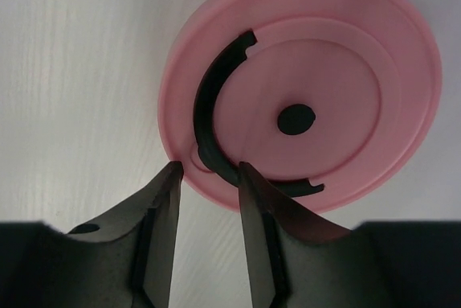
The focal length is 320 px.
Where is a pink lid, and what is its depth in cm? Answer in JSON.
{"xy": [345, 54], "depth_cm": 12.4}
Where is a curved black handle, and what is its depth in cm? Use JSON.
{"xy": [230, 58], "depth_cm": 12.2}
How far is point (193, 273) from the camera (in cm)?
22.8
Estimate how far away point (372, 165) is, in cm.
14.8
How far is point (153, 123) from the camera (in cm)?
16.0
